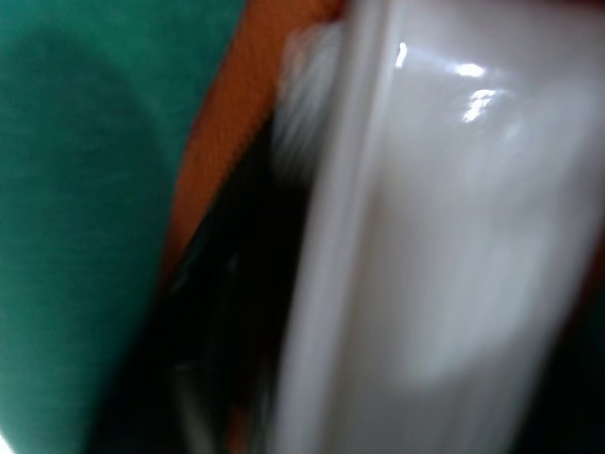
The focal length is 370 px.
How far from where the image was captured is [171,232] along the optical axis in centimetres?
6.9
